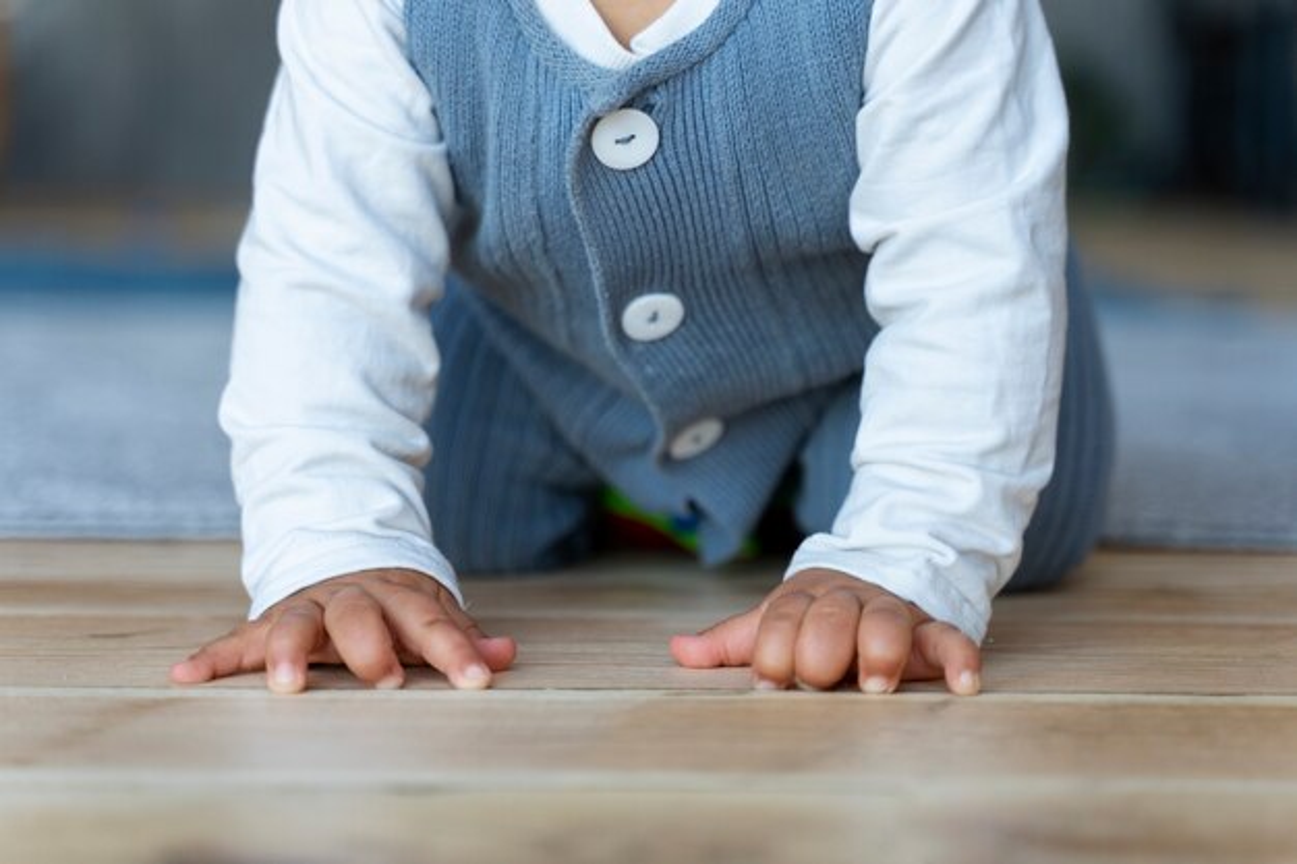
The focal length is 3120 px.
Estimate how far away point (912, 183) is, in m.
0.844
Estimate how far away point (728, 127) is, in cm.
86.0
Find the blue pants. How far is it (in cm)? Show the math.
Location: (558, 492)
Endpoints: (434, 461), (1111, 461)
Size in pixels = 1111 - 434 = 677 px
True size ≈ 22.0 cm
Depth = focal length × true size / size in pixels = 3120 × 22.0 / 677 = 101.4 cm
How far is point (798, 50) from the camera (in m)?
0.853
